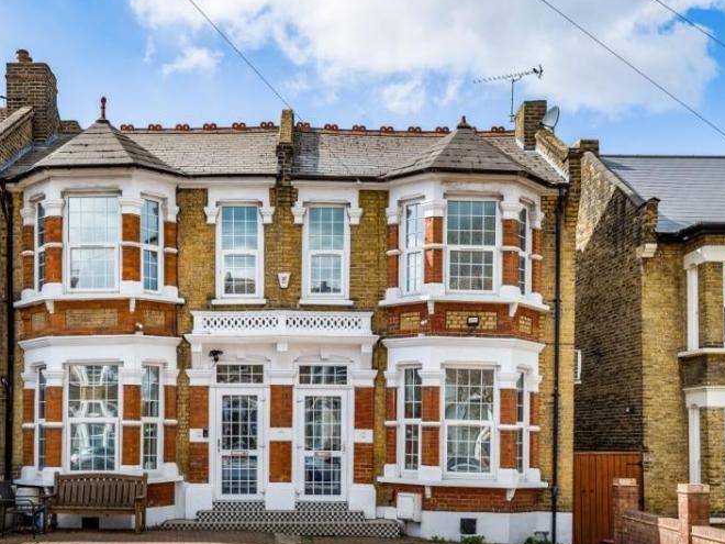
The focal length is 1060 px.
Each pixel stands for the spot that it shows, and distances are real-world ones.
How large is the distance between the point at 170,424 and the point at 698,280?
11292mm

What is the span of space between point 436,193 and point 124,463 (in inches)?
315

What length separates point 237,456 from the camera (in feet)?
70.3

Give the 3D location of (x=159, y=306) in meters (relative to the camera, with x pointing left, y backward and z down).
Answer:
(4.04, -20.97, 0.68)

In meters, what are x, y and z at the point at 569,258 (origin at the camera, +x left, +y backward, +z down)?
(-4.29, -22.36, -0.27)

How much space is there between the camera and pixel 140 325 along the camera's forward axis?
2047 cm

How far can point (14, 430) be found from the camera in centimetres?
2116

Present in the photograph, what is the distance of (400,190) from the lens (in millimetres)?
21542

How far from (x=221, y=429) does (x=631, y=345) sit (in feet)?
29.4

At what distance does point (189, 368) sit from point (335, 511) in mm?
4106

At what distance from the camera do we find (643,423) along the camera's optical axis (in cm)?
2247

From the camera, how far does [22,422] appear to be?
21066 mm

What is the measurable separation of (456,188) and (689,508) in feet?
24.4

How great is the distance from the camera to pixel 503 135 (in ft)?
80.7

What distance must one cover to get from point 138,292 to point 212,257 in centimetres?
193

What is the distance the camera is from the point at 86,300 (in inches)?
802

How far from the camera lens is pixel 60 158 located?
20.6m

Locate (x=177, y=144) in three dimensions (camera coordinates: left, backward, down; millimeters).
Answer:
(4071, -23241, -2805)
